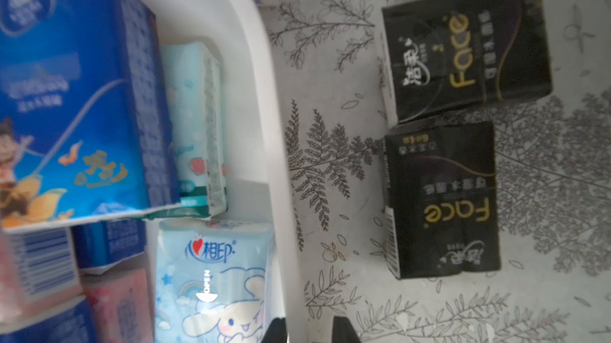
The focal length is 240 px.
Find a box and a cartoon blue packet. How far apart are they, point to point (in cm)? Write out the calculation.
Box: pixel (438, 161), depth ≈ 10.2 cm
Cartoon blue packet: pixel (211, 319), depth ≈ 10.8 cm
Gap in the image plane ≈ 11.9 cm
Depth gap = 10.8 - 10.2 = 0.6 cm
Straight-line distance = √(gap in the image plane² + depth gap²) = √(11.9² + 0.6²) = 11.9 cm
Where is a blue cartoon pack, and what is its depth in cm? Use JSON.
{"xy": [72, 95], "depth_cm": 7.5}
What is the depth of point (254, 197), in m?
0.135
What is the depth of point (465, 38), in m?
0.097
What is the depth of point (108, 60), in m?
0.077
